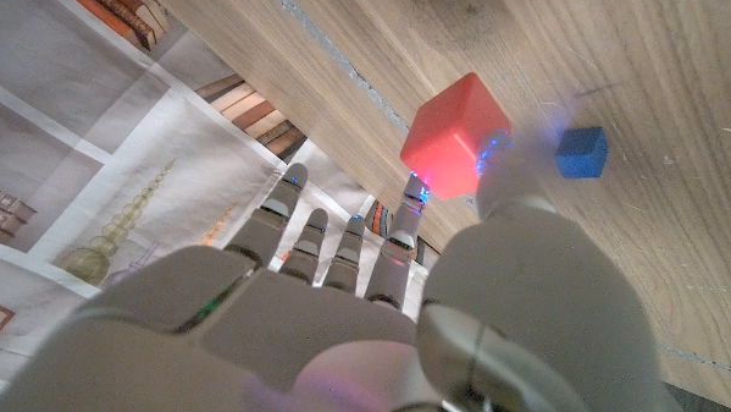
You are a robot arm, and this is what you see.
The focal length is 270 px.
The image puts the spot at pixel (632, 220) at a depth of 253 millimetres.
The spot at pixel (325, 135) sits 494 millimetres from the camera.
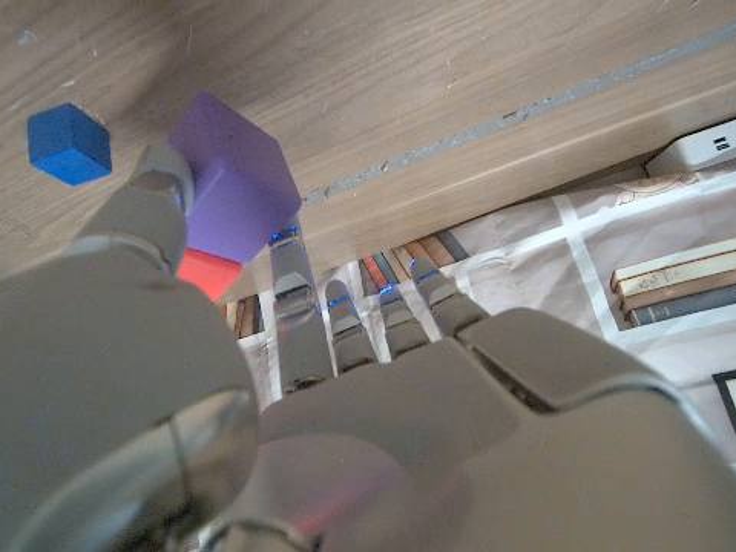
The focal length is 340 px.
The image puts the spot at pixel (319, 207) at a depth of 361 millimetres.
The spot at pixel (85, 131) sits 173 millimetres from the camera.
